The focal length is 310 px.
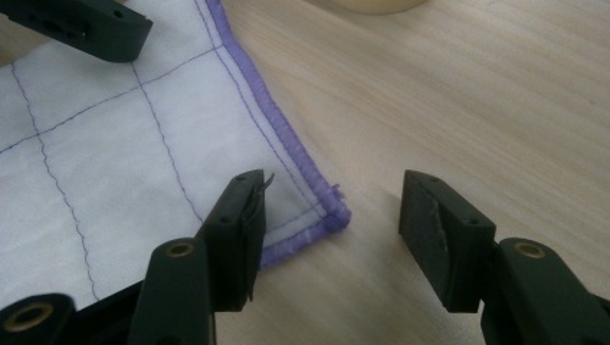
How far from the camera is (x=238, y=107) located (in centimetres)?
13.4

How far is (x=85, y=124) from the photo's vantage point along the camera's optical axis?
13.8cm

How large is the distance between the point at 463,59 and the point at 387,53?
32 millimetres

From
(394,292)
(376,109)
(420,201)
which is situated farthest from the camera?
(376,109)

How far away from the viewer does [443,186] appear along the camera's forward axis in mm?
84

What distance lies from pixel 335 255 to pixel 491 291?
53 millimetres

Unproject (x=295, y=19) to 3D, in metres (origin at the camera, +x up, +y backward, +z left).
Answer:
(0.072, -0.147, 0.004)

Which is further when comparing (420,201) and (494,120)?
(494,120)

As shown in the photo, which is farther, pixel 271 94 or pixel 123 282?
pixel 271 94

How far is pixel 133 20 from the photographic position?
0.419 ft

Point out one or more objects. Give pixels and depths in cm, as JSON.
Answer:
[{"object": "cloth", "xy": [108, 164], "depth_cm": 13.1}]

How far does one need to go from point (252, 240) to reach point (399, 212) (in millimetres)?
60

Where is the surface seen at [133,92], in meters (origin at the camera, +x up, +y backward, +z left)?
(0.036, -0.141, 0.078)

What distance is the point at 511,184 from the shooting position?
0.372 ft

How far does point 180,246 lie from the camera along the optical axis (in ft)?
0.214

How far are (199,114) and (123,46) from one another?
0.044 meters

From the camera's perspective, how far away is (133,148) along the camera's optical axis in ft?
0.433

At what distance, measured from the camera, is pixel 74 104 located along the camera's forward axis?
0.467 ft
